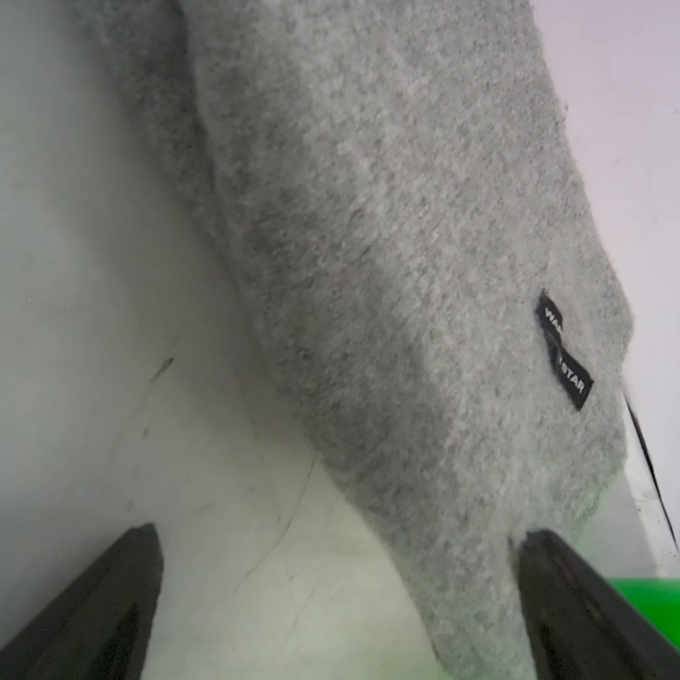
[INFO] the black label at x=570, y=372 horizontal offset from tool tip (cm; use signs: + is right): +9
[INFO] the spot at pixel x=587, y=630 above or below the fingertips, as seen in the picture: below
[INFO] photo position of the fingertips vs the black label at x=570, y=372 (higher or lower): lower
